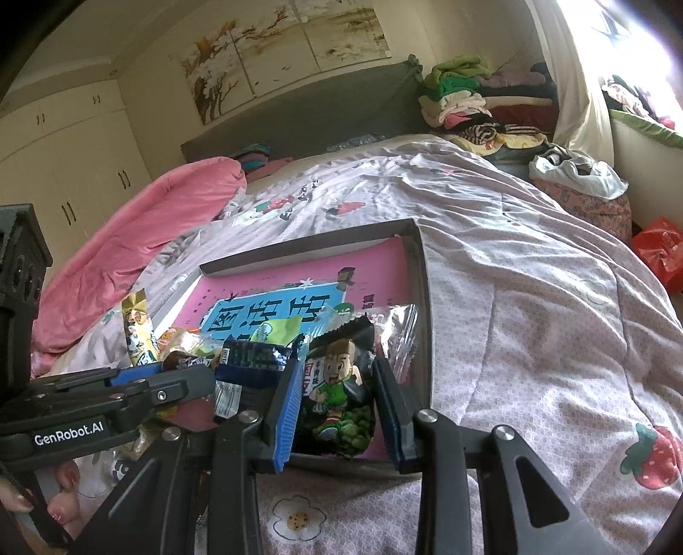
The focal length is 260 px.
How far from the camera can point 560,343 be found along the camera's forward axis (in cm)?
12.6

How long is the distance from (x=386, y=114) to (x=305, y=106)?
0.630m

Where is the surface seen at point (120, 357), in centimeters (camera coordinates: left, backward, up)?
(31.2, -27.1, -8.4)

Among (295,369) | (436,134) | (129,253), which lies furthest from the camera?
(436,134)

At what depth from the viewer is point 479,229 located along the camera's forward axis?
0.240 m

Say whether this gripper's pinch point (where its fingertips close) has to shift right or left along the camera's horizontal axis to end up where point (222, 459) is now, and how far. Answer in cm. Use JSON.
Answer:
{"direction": "left", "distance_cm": 3.3}

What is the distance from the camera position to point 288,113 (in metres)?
1.678

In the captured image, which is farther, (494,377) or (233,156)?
(233,156)

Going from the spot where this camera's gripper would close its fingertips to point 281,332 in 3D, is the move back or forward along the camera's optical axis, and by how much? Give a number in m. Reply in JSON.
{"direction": "forward", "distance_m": 0.055}

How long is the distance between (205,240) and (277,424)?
21.73 inches

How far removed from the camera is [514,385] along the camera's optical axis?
4.97 inches

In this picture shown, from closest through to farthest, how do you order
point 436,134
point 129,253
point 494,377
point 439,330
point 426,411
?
point 426,411 → point 494,377 → point 439,330 → point 129,253 → point 436,134

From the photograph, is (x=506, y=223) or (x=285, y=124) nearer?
(x=506, y=223)

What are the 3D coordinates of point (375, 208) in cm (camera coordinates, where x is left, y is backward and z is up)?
(-5.9, -40.2, 14.5)

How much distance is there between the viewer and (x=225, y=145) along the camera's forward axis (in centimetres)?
188.1

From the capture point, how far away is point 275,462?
65 millimetres

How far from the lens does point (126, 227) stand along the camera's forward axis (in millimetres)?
615

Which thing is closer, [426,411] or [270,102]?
[426,411]

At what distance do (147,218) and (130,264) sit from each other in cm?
19.5

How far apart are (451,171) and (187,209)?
2.598 ft

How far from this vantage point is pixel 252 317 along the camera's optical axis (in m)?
0.247

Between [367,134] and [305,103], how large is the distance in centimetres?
56.3

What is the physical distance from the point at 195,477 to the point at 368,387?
79mm

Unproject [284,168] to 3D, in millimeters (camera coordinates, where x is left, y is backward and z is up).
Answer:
(348, -1517, 838)

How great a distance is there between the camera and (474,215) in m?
0.276

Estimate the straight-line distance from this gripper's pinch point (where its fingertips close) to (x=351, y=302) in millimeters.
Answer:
98

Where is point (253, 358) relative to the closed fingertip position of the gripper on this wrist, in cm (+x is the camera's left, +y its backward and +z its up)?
(5.0, -1.3, 0.3)
